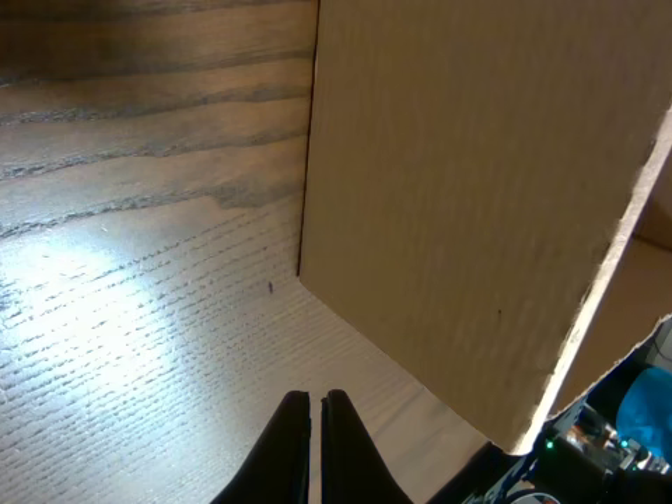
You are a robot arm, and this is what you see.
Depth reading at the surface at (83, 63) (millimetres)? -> About 105 mm.
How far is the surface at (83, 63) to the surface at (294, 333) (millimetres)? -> About 133 mm.
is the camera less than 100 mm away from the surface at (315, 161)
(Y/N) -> N.
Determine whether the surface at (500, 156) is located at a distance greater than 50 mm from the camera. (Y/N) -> Y.
